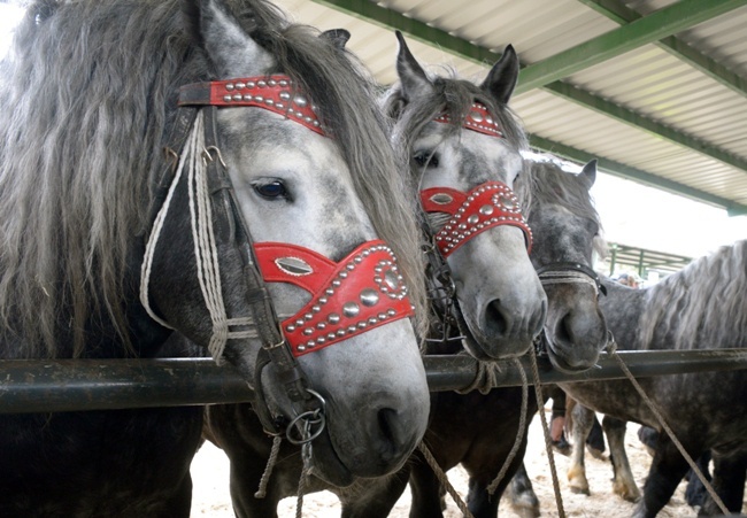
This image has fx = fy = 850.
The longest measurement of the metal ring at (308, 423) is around 0.08 m.
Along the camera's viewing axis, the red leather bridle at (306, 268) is 1.29 m out.
